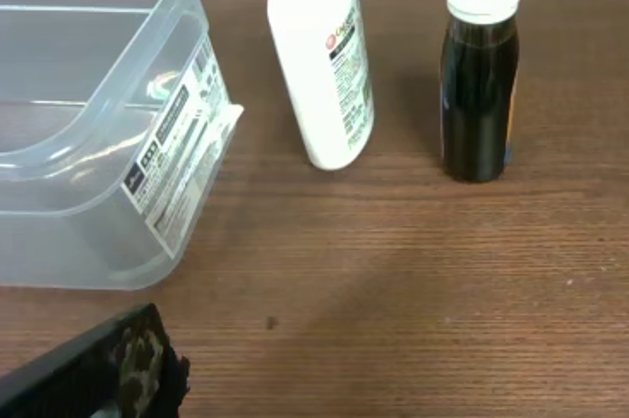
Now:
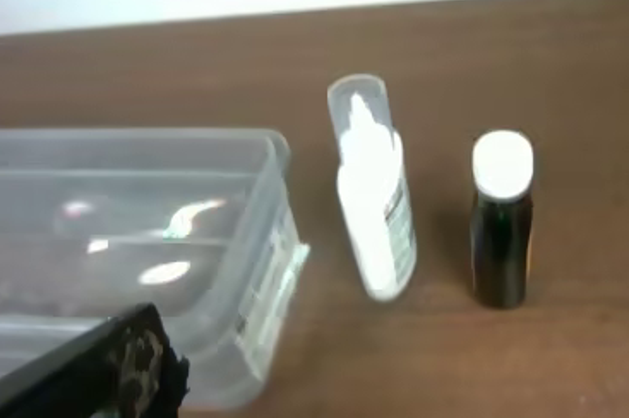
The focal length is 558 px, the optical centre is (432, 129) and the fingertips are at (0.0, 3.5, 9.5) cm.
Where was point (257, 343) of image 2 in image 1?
[165, 208]
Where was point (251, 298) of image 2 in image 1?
[152, 148]
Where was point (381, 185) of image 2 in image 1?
[325, 11]
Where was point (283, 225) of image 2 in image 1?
[203, 71]
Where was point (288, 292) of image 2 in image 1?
[212, 156]
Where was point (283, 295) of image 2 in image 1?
[204, 158]
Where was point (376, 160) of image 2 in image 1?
out of view
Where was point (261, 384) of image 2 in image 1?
[174, 262]
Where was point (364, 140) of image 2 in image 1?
out of view
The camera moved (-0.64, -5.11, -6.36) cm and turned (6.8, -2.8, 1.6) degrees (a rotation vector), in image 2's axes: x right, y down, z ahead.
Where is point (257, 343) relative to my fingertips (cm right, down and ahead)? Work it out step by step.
Same point in image 1: (165, 208)
Lens distortion: small
Corrected for the turn = (165, 208) rotated by (-6.8, 2.8, -1.6) degrees = (195, 282)
Parallax in x = 195 - 257 = -62 px
Pixels from centre = 195 - 432 = -237 px
Depth = (focal length * move right - pixels from centre * move ahead) / parallax = (558 * (-0.64) - (-237) * (-6.36)) / (-62) = (-357.12 - 1507.32) / (-62) = -1864.44 / (-62) = 30.1 cm
Right of the camera = (x - centre x) * depth / focal length = (257 - 432) * 30.1 / 558 = -9.4 cm
Down from the camera = (y - centre y) * depth / focal length = (343 - 129) * 30.1 / 558 = 11.5 cm
Offset = (right, down, depth) - fingertips = (-9.4, 11.5, 30.1) - (0.0, 3.5, 9.5) = (-9.4, 8.0, 20.6) cm
Between the fingers? no
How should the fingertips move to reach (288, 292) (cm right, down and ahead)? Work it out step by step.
Same point in image 1: (212, 156)
Lens distortion: small
Corrected for the turn = (212, 156) rotated by (-6.8, 2.8, -1.6) degrees = (242, 228)
Parallax in y = 228 - 292 = -64 px
Pixels from centre = 228 - 129 = 99 px
Depth = (focal length * move down - pixels from centre * move ahead) / parallax = (558 * (-5.11) - 99 * (-6.36)) / (-64) = (-2851.38 - (-629.64)) / (-64) = -2221.74 / (-64) = 34.7 cm
Right of the camera = (x - centre x) * depth / focal length = (288 - 432) * 34.7 / 558 = -9.0 cm
Down from the camera = (y - centre y) * depth / focal length = (292 - 129) * 34.7 / 558 = 10.1 cm
Offset = (right, down, depth) - fingertips = (-9.0, 10.1, 34.7) - (0.0, 3.5, 9.5) = (-9.0, 6.6, 25.2) cm
Between the fingers? no
